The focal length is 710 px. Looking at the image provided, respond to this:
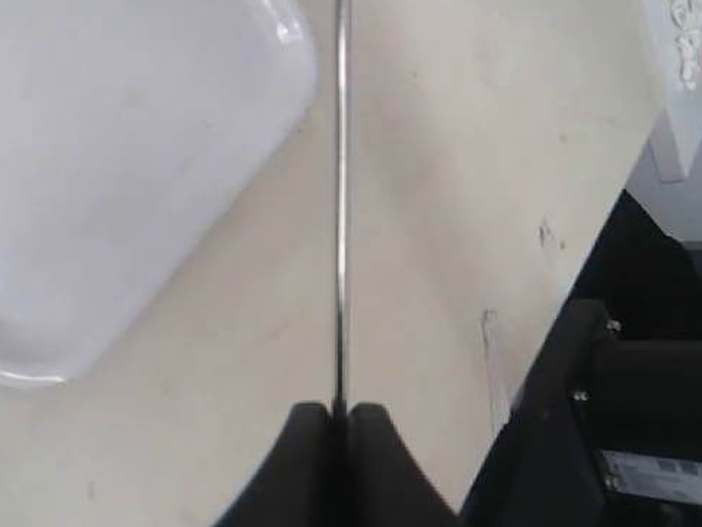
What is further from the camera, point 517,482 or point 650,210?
point 650,210

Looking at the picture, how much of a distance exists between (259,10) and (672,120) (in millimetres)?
574

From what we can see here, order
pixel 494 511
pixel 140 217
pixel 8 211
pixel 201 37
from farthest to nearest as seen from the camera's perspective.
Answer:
pixel 494 511 → pixel 201 37 → pixel 140 217 → pixel 8 211

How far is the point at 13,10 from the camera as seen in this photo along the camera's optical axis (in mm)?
215

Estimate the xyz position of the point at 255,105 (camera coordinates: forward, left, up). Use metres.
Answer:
(0.285, 0.038, 0.063)

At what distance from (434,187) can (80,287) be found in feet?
0.71

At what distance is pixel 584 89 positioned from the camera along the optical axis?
1.863 ft

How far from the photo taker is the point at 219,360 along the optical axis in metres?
0.26

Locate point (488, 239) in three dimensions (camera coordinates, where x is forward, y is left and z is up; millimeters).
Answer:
(429, -82, 14)

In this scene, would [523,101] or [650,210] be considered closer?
[523,101]

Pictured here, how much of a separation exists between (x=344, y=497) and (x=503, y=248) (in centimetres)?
35.7

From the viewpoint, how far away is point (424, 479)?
91 millimetres

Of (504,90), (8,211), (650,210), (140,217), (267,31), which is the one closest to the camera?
(8,211)

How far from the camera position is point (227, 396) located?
0.27 metres

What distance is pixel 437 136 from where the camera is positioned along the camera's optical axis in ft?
1.30

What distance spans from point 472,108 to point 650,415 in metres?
0.21

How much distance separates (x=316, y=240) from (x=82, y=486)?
0.14m

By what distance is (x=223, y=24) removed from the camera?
0.28m

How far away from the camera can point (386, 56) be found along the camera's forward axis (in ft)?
1.20

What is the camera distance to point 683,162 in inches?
29.69

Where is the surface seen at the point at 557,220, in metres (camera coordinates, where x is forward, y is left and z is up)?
(0.506, -0.144, 0.030)

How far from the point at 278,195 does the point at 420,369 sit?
122 mm
